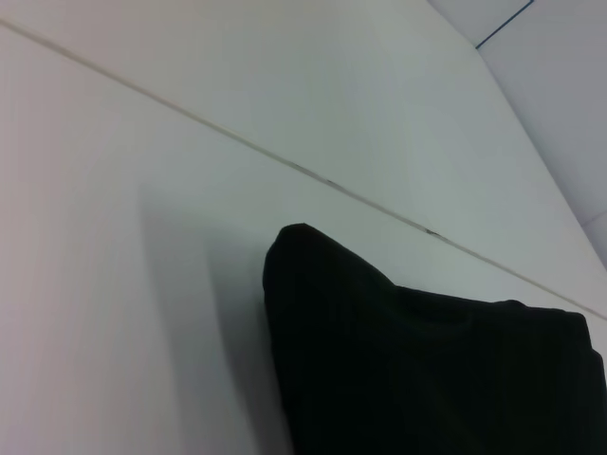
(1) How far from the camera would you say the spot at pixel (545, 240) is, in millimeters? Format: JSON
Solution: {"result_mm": 633}
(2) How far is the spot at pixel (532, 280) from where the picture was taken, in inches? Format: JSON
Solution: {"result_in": 20.7}
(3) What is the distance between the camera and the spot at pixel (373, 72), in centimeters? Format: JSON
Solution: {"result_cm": 53.4}
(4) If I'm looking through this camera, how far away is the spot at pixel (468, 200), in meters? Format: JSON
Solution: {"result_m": 0.523}
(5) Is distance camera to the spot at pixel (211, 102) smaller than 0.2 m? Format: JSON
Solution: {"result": false}
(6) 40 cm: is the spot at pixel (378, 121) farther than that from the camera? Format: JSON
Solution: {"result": true}
